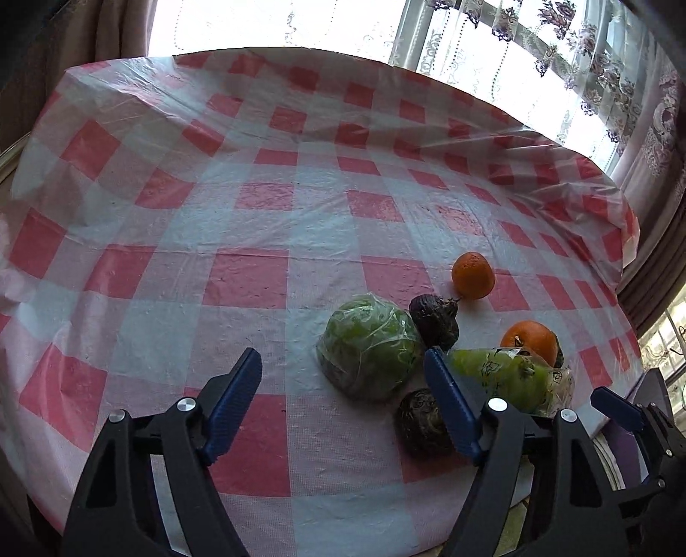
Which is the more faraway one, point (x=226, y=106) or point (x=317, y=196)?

Point (x=226, y=106)

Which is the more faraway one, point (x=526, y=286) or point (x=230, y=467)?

Point (x=526, y=286)

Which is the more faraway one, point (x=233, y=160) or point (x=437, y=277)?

Point (x=233, y=160)

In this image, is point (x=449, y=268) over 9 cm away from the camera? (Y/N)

Y

